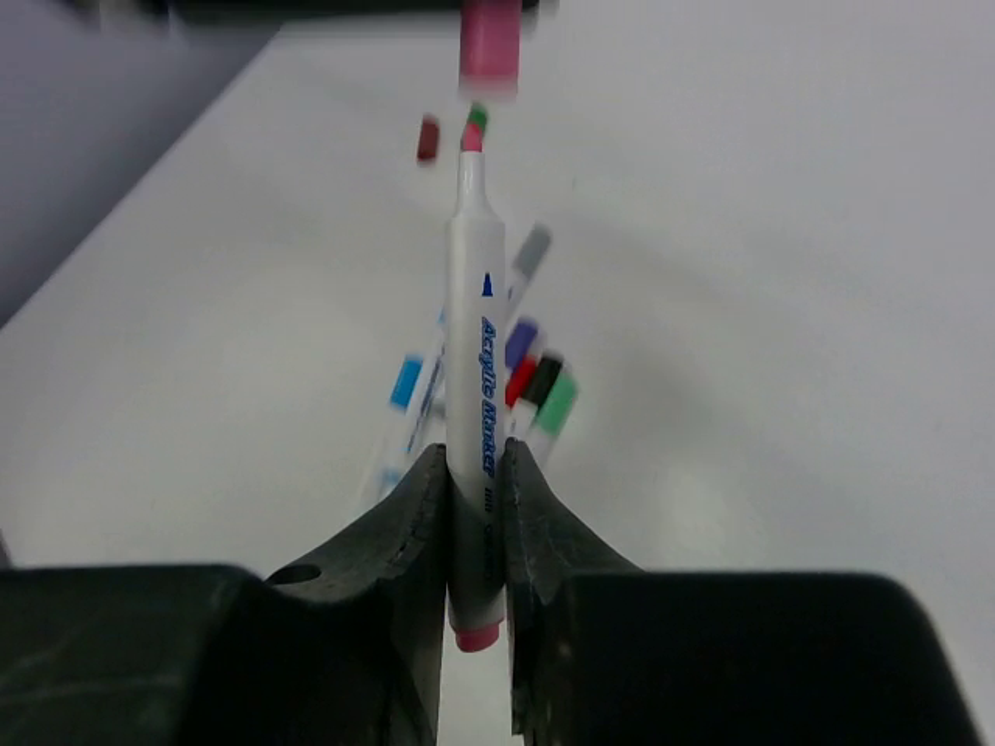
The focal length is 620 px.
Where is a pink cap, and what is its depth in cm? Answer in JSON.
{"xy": [492, 22], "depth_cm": 11.9}
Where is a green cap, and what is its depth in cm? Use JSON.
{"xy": [557, 404], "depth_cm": 30.6}
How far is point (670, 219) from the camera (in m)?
0.327
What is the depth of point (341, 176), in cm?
42.5
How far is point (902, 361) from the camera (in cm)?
26.5
